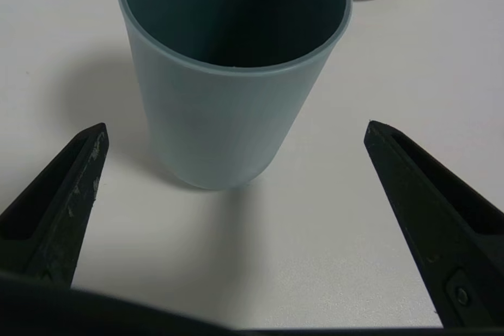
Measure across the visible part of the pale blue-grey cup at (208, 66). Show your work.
Actual size: about 5.8 cm
Opposite edges: (135, 66), (322, 66)
Size in the image = 322 - 135 = 187 px
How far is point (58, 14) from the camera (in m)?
0.25
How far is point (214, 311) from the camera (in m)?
0.16
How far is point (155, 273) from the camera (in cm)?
17.0
